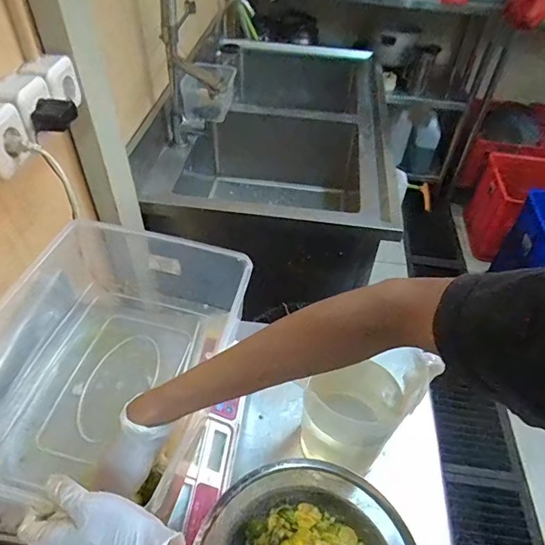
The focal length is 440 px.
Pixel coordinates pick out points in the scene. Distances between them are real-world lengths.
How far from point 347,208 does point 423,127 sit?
93.2 centimetres

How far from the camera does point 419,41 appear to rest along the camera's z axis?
2027 millimetres

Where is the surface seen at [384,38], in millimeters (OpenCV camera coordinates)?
(513, -1071, 2004)

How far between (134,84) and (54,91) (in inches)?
19.97

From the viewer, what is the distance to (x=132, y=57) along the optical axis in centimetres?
108.7

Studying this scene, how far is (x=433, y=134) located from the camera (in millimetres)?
2257

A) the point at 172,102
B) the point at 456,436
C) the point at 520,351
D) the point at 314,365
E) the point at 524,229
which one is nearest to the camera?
the point at 520,351

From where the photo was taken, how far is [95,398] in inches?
23.62

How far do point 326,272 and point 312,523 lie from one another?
0.763 metres

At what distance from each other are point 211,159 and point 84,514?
1.382 metres

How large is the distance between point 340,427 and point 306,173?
4.099ft

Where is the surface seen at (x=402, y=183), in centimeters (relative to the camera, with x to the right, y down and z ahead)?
(70.9, -48.6, 238.7)

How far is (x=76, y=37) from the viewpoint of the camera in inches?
27.69

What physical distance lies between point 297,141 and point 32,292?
108.0 centimetres

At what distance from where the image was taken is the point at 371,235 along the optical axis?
1065 mm

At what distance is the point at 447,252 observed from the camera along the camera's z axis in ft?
8.824

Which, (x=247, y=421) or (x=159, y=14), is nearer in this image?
(x=247, y=421)

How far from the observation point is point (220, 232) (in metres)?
1.134

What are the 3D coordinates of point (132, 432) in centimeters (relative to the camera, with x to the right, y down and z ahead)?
(-13.2, 15.1, 41.5)

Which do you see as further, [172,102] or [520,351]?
[172,102]

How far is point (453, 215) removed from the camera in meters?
2.308

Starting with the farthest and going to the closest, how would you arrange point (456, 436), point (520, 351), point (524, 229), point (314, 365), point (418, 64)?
1. point (418, 64)
2. point (524, 229)
3. point (456, 436)
4. point (314, 365)
5. point (520, 351)

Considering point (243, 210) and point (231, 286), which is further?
point (243, 210)
